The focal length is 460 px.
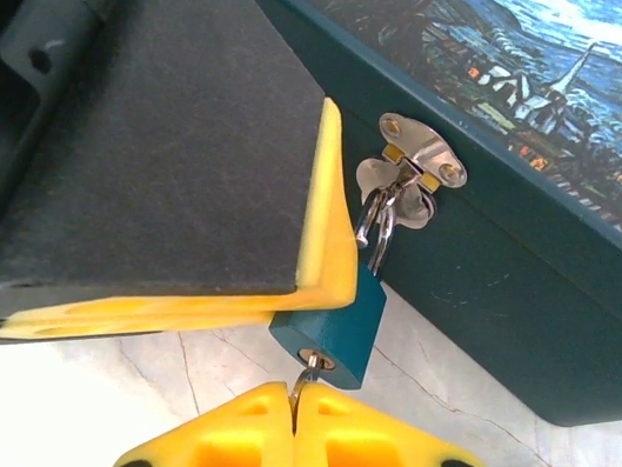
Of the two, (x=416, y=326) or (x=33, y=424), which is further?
(x=416, y=326)

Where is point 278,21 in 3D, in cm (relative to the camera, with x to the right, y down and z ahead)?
(-0.7, -4.7, 10.3)

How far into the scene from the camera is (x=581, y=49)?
4.14 inches

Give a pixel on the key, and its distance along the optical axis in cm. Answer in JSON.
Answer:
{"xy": [313, 364], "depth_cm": 9.6}

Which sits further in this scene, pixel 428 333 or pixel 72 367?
pixel 428 333

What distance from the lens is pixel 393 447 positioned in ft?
0.228

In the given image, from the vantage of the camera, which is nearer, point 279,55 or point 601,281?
point 279,55

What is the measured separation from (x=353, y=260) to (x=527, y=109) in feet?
0.155

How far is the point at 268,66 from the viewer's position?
65mm

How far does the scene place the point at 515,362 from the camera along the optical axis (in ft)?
0.431

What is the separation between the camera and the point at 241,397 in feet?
0.276

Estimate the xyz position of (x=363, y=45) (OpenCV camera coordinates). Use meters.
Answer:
(0.011, -0.038, 0.095)

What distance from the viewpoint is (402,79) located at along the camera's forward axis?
92mm

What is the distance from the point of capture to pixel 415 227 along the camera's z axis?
0.390 feet

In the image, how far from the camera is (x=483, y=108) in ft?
0.302

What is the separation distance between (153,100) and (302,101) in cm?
2.6

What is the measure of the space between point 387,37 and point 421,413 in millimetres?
104
